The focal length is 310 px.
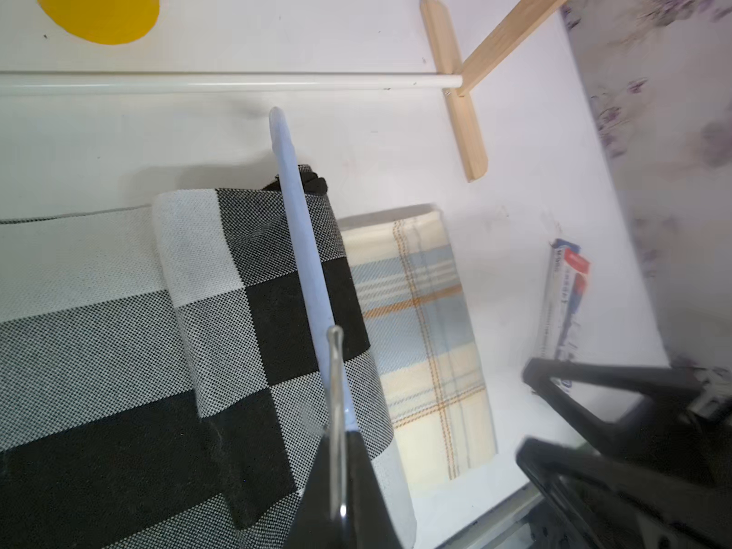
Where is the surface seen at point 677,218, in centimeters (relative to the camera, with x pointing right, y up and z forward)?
(49.9, 8.5, 53.3)

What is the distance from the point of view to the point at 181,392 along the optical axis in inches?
8.65

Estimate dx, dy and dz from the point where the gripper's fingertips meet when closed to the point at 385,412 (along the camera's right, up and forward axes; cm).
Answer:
(2.3, -6.5, 17.9)

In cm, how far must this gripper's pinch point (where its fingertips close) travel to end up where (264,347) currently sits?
16.3

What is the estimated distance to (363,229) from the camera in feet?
1.000

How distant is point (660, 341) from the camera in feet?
1.677

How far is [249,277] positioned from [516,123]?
1.351 feet

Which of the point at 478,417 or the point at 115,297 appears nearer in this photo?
the point at 115,297

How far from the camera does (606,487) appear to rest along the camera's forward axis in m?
0.132

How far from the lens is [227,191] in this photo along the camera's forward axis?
230 mm

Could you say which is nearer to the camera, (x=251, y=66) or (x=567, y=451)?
(x=567, y=451)

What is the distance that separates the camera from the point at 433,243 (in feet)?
1.104

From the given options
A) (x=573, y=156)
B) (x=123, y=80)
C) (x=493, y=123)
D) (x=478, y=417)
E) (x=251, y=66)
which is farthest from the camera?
(x=573, y=156)

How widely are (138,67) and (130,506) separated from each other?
32.6 cm

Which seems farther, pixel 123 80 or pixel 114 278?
pixel 123 80

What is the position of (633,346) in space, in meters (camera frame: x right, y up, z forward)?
(0.390, -0.098, 0.482)

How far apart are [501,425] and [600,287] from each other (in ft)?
0.832

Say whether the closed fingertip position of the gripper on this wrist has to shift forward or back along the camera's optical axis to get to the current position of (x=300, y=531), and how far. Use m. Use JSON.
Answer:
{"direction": "back", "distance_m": 0.036}

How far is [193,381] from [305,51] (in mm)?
321

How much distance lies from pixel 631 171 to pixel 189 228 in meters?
0.698

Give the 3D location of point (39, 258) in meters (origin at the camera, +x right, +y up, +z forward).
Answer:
(-0.231, 0.010, 0.200)

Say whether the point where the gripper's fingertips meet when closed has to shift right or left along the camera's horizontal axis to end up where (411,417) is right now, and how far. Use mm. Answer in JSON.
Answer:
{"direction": "right", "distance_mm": 50}

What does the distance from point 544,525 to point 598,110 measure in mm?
626

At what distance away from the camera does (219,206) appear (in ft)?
0.744

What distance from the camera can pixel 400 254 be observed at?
318mm

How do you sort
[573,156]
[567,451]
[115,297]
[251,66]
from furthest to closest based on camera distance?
[573,156], [251,66], [115,297], [567,451]

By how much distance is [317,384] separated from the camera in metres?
0.254
